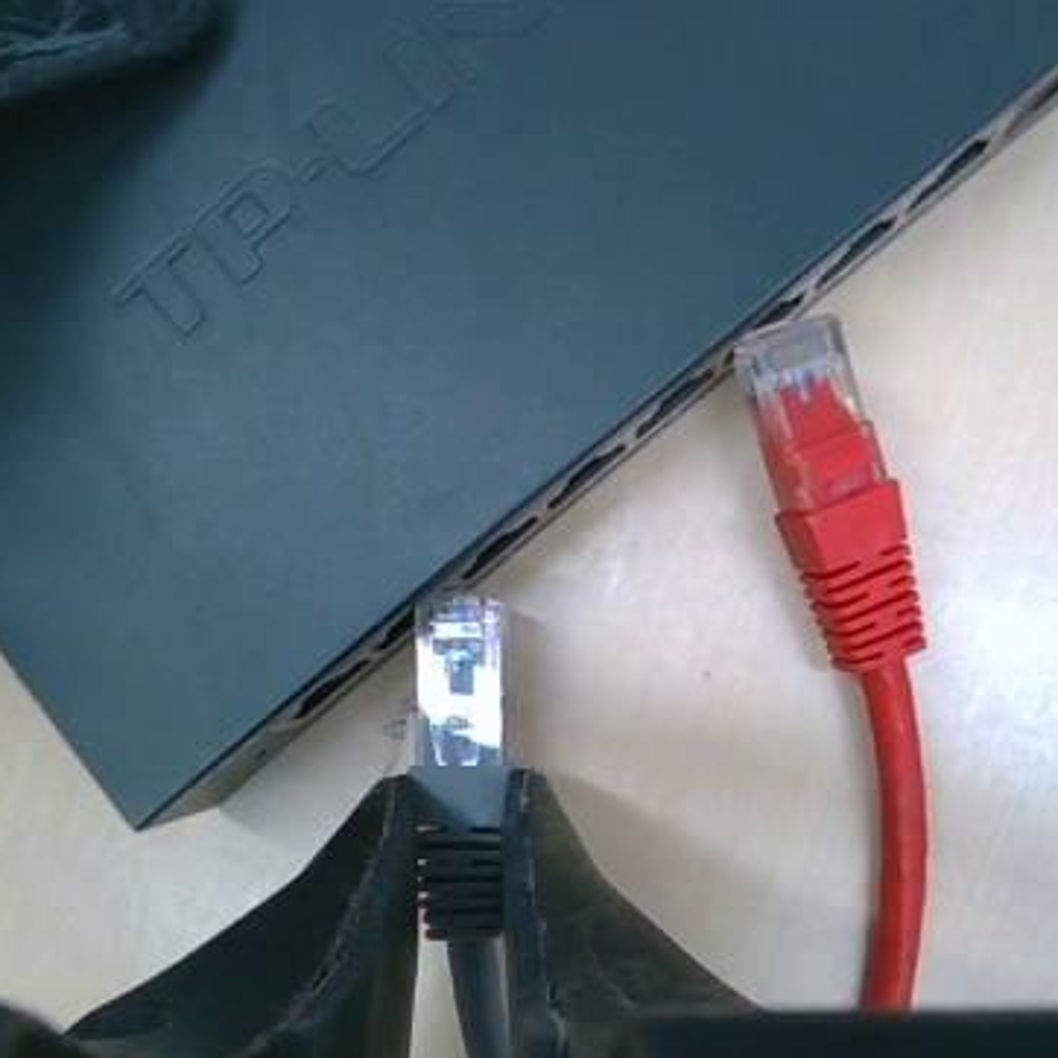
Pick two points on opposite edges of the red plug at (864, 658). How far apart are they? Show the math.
Actual span ~ 8.1 cm
Edges: (797, 319), (920, 941)
Apparent span = sqrt((920 - 797)**2 + (941 - 319)**2) = 634 px
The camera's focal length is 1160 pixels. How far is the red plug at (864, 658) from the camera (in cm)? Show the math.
Distance = focal length * actual span / apparent span = 1160 * 8.1 / 634 = 14.8 cm
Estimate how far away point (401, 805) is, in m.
0.13
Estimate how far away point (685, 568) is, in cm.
15.9
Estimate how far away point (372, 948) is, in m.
0.09
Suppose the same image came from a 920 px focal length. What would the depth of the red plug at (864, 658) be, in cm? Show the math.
Distance = focal length * actual span / apparent span = 920 * 8.1 / 634 = 11.8 cm
